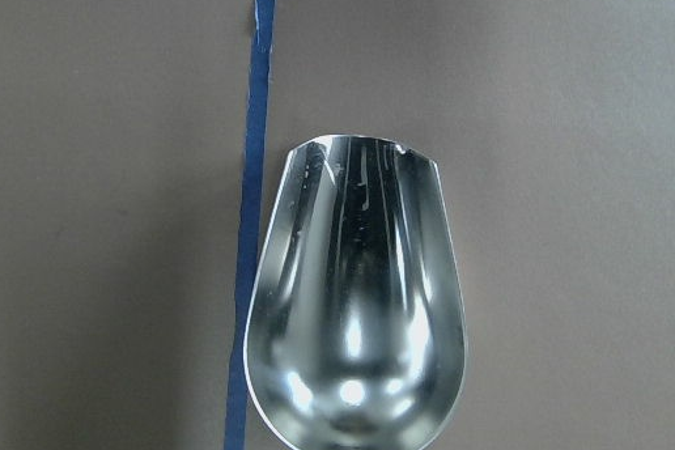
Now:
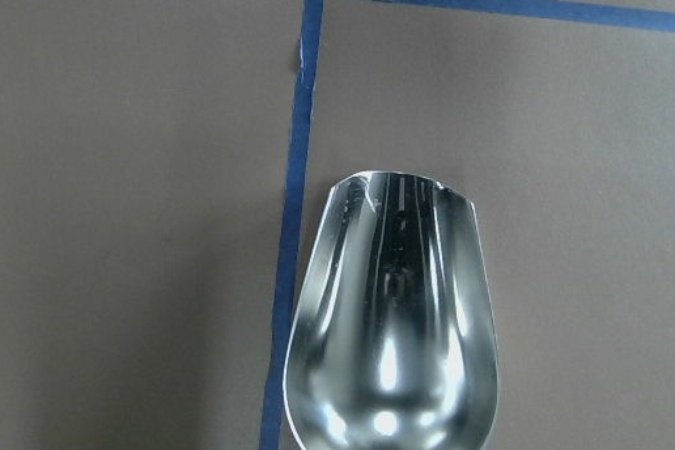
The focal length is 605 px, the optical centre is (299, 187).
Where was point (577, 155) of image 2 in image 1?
[543, 112]
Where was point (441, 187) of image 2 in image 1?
[403, 150]
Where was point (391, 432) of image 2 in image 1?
[358, 401]
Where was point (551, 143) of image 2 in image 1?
[516, 101]
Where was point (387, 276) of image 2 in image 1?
[351, 243]
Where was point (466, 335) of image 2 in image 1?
[432, 300]
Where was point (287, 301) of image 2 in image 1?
[249, 272]
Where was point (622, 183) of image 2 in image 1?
[589, 141]
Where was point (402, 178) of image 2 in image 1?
[363, 143]
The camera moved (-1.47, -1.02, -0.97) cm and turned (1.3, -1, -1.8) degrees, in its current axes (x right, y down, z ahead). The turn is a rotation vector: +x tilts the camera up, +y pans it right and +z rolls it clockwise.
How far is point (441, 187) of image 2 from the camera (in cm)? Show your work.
In image 1: (403, 150)
Lens distortion: small
Without the rotation = (403, 150) rotated by (-1.3, 1, 1.8) degrees = (415, 167)
Disparity in x = 415 - 441 = -26 px
Pixels from centre = 415 - 299 = 116 px
Depth = (focal length * move right - pixels from centre * move ahead) / disparity = (605 * (-1.47) - 116 * (-0.97)) / (-26) = (-889.35 - (-112.52)) / (-26) = -776.83 / (-26) = 29.9 cm
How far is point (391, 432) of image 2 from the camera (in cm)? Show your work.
In image 1: (358, 401)
Lens distortion: small
Without the rotation = (358, 401) rotated by (-1.3, 1, 1.8) degrees = (362, 419)
Disparity in x = 362 - 391 = -29 px
Pixels from centre = 362 - 299 = 63 px
Depth = (focal length * move right - pixels from centre * move ahead) / disparity = (605 * (-1.47) - 63 * (-0.97)) / (-29) = (-889.35 - (-61.11)) / (-29) = -828.24 / (-29) = 28.6 cm
